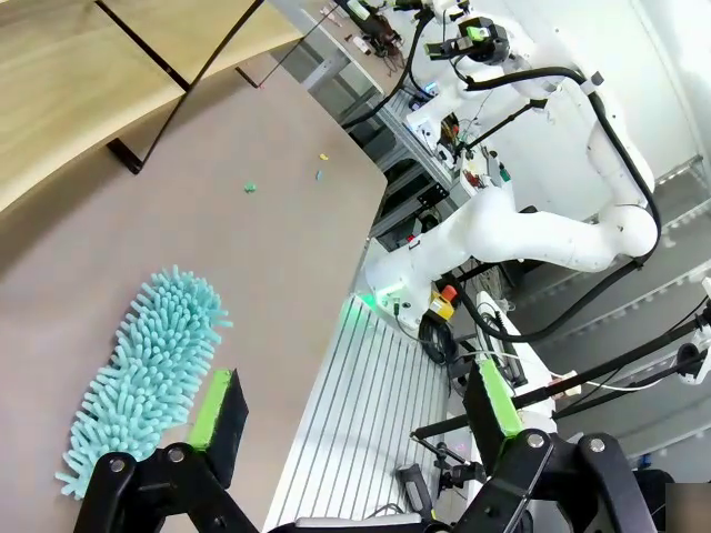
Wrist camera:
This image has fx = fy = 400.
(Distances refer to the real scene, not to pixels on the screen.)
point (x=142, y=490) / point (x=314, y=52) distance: 153.0 inches.
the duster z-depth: 14.5 inches.
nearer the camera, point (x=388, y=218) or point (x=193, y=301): Point (x=193, y=301).
